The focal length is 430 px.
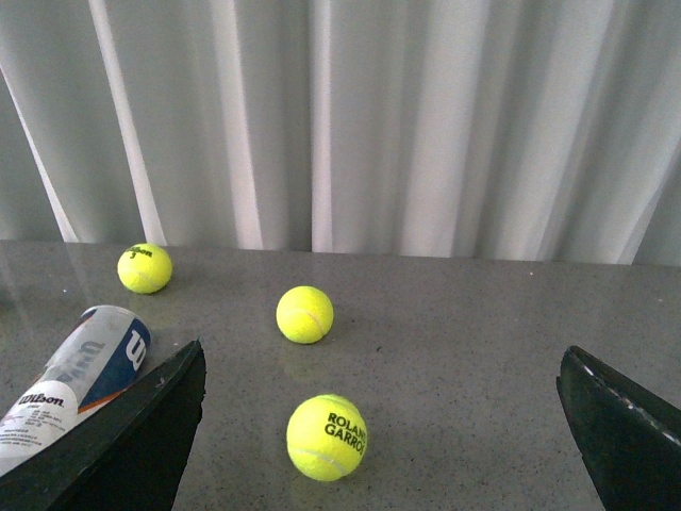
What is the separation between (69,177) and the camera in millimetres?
670

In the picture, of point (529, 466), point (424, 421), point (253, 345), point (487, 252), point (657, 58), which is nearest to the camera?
point (529, 466)

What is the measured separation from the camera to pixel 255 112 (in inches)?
23.66

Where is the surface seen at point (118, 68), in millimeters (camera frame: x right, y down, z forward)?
(-296, -255, 558)

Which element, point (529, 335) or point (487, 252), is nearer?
point (529, 335)

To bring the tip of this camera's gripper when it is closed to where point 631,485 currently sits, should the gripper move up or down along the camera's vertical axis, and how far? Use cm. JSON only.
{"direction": "down", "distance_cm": 1.9}

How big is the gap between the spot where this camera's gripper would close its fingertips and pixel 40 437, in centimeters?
35.1

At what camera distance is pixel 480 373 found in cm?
48.7

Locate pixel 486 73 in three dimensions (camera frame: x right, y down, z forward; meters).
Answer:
(0.203, -0.260, 0.586)

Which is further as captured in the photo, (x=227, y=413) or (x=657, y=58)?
(x=657, y=58)

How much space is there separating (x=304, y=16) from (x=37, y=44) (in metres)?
0.365

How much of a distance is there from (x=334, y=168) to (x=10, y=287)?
0.506 metres

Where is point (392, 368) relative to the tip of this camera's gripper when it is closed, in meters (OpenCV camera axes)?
(0.051, 0.102, 0.388)

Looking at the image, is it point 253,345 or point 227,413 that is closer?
point 227,413

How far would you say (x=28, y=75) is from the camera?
57.8 cm

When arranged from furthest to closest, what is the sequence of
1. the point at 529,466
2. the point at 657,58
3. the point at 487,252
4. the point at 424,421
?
1. the point at 487,252
2. the point at 657,58
3. the point at 424,421
4. the point at 529,466

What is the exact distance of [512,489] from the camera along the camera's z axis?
0.363 metres

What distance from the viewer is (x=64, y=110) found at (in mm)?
623

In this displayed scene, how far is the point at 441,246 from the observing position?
0.724 metres

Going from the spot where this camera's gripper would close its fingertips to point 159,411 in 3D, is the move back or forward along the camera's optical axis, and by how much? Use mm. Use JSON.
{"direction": "back", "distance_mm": 22}

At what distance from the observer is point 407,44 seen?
57.7 cm

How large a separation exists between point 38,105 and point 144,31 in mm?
195

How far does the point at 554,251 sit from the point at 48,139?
0.844 m

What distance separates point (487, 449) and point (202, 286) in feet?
1.432

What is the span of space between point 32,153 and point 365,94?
0.524 m

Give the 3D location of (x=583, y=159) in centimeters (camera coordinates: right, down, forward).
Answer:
(37.4, -15.6, 64.8)

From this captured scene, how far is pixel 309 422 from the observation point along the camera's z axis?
335 mm
